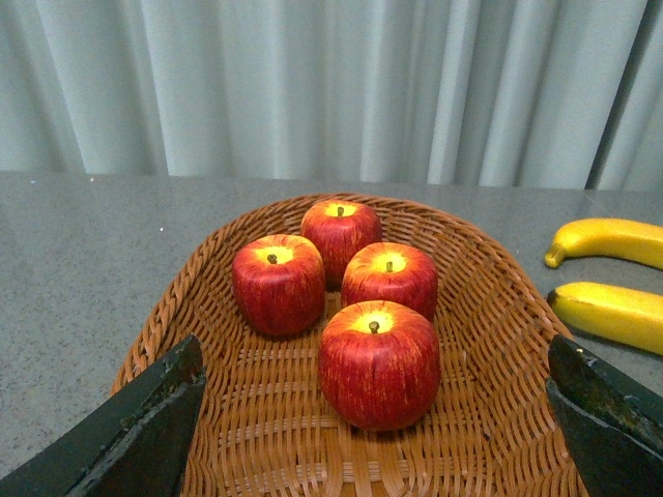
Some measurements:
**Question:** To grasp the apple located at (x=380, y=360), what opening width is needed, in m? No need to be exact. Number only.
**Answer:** 0.07

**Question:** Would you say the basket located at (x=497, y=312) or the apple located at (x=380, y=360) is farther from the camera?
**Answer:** basket

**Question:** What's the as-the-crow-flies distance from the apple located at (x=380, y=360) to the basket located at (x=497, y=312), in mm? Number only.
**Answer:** 116

